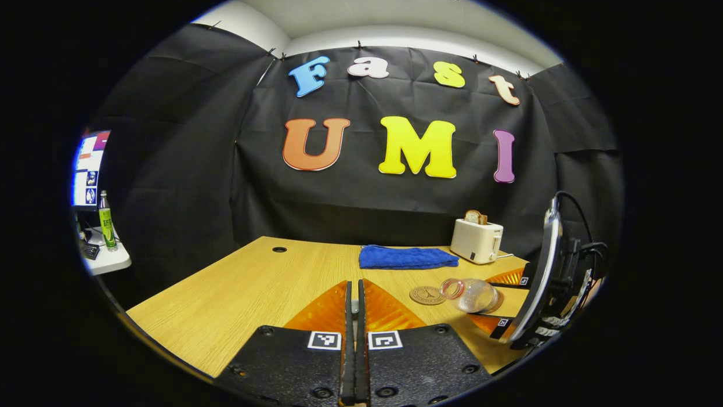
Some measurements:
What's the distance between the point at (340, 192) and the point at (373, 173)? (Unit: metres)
0.152 m
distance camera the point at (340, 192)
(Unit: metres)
0.701 m
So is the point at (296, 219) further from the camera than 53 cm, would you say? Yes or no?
Yes
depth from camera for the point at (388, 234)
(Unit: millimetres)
706 mm
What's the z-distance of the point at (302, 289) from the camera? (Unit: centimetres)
34.8 cm
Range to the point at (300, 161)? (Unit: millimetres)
710 mm
